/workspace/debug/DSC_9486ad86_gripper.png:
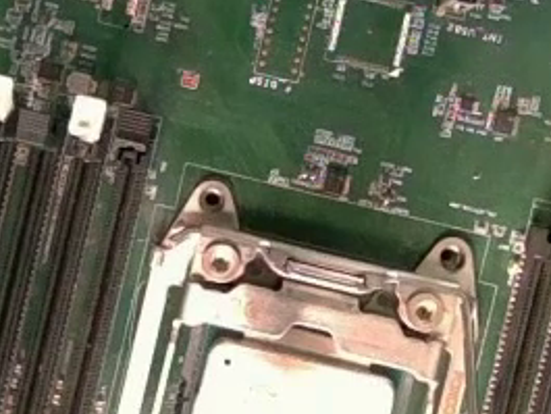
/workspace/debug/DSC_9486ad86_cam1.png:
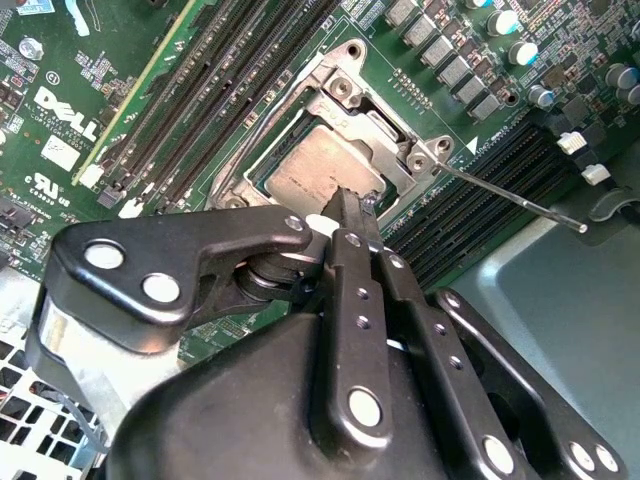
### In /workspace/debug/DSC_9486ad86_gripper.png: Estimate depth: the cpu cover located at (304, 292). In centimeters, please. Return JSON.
{"result_cm": 18.6}

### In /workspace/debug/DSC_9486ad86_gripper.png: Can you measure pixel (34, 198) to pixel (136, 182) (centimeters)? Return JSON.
{"result_cm": 2.3}

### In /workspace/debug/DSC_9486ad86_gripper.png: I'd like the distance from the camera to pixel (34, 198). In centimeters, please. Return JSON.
{"result_cm": 18.2}

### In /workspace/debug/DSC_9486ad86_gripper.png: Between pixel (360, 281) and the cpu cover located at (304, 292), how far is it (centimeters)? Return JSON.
{"result_cm": 1.3}

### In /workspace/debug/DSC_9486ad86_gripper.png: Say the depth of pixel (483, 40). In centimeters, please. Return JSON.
{"result_cm": 18.9}

